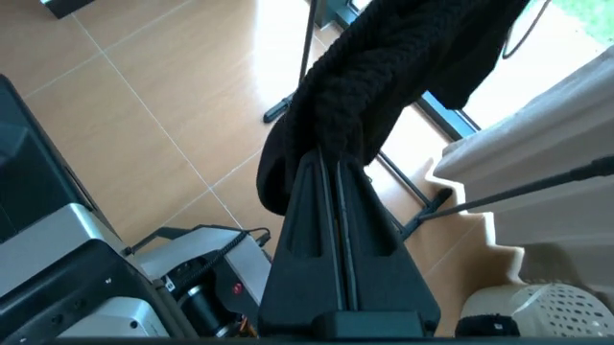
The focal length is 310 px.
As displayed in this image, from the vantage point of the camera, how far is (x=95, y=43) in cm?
134.4

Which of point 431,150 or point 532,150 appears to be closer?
point 532,150

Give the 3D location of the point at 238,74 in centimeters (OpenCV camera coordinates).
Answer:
(-29.3, -44.3, 139.1)

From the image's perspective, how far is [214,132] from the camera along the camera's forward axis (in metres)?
1.306

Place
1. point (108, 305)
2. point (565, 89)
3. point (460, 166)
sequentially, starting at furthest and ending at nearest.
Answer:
point (460, 166)
point (565, 89)
point (108, 305)

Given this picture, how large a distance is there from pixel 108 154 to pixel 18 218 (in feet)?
3.308

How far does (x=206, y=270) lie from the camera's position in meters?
0.913

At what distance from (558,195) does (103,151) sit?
5.237ft

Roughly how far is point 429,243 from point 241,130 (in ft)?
3.033

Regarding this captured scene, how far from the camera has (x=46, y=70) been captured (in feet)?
4.227

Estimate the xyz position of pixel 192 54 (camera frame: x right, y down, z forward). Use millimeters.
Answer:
(-503, -537, 1392)

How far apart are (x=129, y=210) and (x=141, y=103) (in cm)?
45.8

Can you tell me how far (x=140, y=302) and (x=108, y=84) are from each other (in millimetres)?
1272

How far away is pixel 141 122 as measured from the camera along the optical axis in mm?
1275

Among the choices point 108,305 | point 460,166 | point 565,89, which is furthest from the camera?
point 460,166

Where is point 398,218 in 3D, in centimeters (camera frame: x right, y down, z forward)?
(39.9, 19.2, 128.9)

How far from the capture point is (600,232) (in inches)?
32.99

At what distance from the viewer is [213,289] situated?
36.12 inches

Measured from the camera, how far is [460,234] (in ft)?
4.240

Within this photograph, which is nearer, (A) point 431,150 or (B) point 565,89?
(B) point 565,89

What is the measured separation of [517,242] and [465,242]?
0.187 m

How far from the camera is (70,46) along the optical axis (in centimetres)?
132.8
